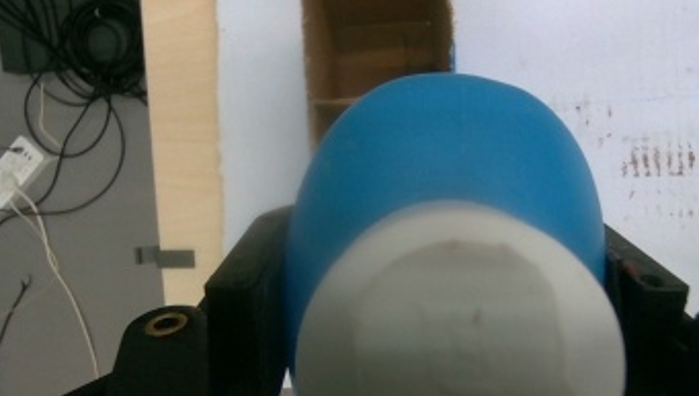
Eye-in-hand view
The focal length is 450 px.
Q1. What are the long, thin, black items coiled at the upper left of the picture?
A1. They are black cables.

Q2. Which is closest to the camera between the spot at pixel (x=226, y=218) and the spot at pixel (x=152, y=202)? Answer in a sentence.
A2. Of the two, the spot at pixel (x=226, y=218) and the spot at pixel (x=152, y=202), the one nearest the camera is the spot at pixel (x=226, y=218).

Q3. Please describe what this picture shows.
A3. A black gripper holds a rounded blue and whitish object above a light-coloured work surface, with an open brown cardboard container beyond it and cables on the grey floor to the left.

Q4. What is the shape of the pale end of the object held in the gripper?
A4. The pale end of the held object is round.

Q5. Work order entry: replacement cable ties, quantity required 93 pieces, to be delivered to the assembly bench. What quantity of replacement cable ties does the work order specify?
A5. 93 pieces

Q6. Distance, the spot at (x=376, y=44) to the spot at pixel (x=226, y=218)? Answer in a sentence.
A6. Measured in 3D, the distance from the spot at (x=376, y=44) to the spot at pixel (x=226, y=218) is 24.5 centimeters.

Q7. Estimate the true distance between the spot at pixel (x=11, y=163) and the spot at pixel (x=35, y=304). Answer in a sentence.
A7. The distance of the spot at pixel (x=11, y=163) from the spot at pixel (x=35, y=304) is about 37.7 centimeters.

